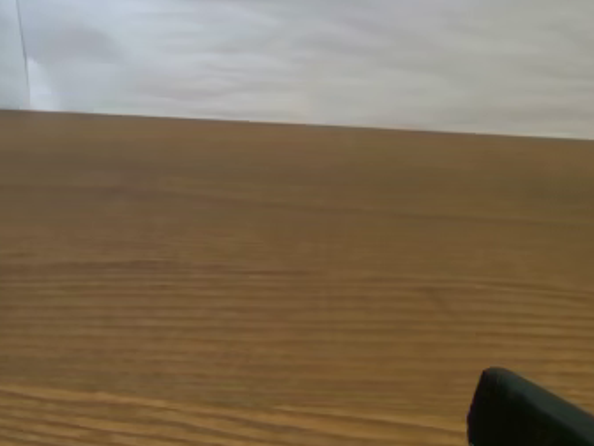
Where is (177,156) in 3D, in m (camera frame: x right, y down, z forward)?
(-0.116, -0.064, 0.548)

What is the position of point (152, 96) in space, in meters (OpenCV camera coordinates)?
(-0.156, -0.137, 0.608)

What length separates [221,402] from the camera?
31.2 cm

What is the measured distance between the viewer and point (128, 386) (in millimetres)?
310

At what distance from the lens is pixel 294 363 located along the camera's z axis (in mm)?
344

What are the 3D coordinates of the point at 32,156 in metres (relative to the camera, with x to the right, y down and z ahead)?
(-0.251, -0.063, 0.517)

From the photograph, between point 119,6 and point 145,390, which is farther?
point 119,6

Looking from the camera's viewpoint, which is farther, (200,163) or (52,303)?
(200,163)

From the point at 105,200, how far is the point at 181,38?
207 millimetres

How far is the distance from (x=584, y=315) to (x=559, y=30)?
31.4cm

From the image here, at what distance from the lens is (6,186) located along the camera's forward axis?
46.6 cm

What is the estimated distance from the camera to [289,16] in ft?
1.89

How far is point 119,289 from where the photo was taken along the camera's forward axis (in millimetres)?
377

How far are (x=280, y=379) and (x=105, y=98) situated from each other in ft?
1.33

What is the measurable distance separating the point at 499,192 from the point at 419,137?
11.5 centimetres

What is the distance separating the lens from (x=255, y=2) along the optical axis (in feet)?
1.85

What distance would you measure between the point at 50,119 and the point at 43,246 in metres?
0.24

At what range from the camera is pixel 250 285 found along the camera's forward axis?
400 millimetres

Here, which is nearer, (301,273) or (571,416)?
(571,416)

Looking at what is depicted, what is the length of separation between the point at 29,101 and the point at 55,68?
0.05m

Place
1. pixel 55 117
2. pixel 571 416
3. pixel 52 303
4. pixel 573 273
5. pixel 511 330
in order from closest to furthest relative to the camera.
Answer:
pixel 571 416, pixel 52 303, pixel 511 330, pixel 573 273, pixel 55 117

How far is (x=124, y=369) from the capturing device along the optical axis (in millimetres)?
320

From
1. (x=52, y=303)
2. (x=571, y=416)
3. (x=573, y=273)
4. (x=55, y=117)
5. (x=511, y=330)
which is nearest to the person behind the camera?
(x=571, y=416)
